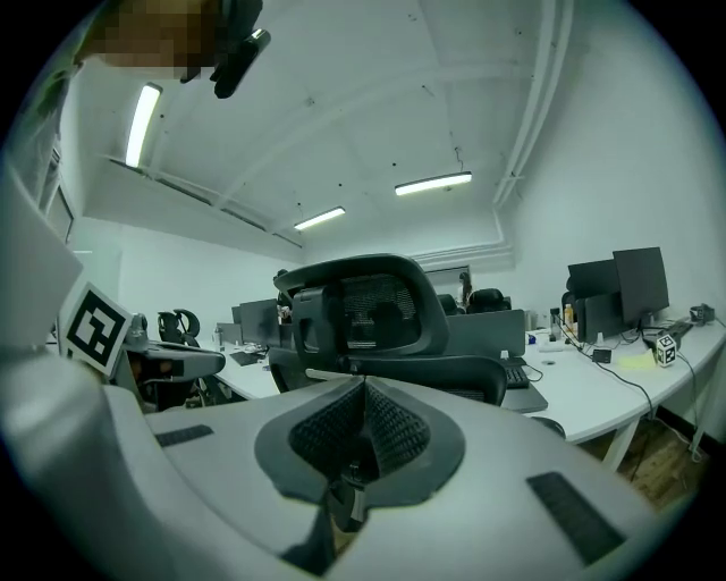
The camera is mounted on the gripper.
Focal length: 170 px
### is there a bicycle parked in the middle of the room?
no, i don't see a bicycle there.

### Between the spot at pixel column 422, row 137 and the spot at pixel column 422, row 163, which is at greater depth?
The spot at pixel column 422, row 163.

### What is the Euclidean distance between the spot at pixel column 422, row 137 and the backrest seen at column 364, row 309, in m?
Approximately 2.95 meters.

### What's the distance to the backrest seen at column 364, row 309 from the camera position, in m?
Approximately 0.25 meters.

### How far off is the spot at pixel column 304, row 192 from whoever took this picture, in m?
Approximately 3.05 meters.

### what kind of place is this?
an office with white walls

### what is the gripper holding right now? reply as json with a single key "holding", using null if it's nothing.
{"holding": null}

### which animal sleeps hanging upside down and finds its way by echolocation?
a bat

